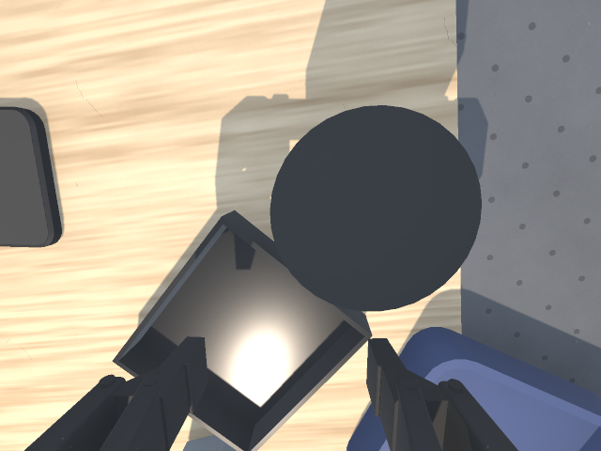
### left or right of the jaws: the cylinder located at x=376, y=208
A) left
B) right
B)

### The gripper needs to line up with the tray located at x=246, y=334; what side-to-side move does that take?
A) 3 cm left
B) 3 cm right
A)

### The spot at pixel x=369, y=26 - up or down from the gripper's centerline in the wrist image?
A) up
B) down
A)

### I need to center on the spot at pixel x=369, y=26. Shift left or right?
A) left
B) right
B)

